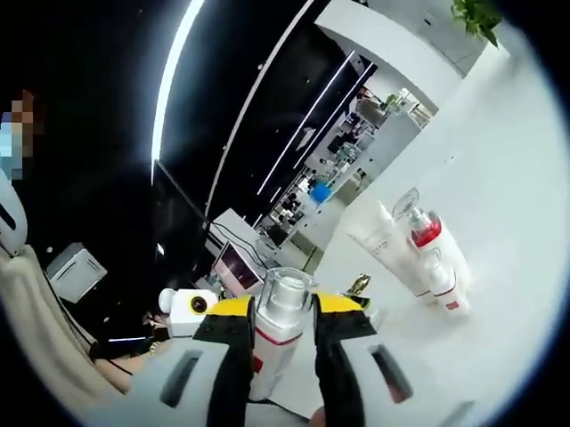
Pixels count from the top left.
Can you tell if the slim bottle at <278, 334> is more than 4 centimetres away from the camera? yes
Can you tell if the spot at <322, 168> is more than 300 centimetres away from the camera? yes
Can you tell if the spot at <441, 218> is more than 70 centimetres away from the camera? no
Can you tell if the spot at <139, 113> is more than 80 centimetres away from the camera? yes
